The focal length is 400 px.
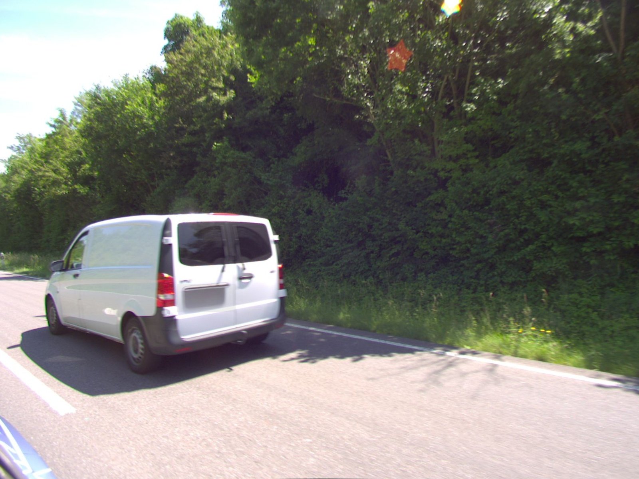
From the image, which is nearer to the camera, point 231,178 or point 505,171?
point 505,171

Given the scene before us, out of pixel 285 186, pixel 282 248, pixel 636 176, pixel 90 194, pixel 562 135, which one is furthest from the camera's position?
pixel 90 194

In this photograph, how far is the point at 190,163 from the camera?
71.6 ft

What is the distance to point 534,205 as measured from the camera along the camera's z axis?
882 cm

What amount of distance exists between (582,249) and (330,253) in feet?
23.4

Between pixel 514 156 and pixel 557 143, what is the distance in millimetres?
935

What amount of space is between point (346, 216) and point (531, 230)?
5550mm

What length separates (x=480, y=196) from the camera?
30.8 feet

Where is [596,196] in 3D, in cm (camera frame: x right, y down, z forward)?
(575, -88, 814)

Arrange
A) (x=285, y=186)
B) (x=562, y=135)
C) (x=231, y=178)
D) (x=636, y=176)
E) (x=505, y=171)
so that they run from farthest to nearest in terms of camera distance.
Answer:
(x=231, y=178) > (x=285, y=186) > (x=505, y=171) > (x=562, y=135) > (x=636, y=176)

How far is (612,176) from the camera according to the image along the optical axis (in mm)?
7981

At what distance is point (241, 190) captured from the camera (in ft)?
51.6

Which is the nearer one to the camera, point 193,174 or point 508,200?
point 508,200

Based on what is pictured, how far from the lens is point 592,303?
7.62 meters

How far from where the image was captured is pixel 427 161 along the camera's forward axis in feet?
34.5

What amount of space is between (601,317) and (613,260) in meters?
1.21

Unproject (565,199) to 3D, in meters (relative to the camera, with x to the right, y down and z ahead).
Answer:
(5.31, -0.84, 8.52)

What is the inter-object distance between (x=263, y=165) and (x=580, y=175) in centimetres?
1217

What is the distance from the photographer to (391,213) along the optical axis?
11.6 m

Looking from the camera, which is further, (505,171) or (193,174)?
(193,174)

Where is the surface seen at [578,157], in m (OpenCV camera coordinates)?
(5.52, -1.71, 8.36)

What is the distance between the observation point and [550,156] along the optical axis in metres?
9.10

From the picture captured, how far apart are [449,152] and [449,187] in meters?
1.31
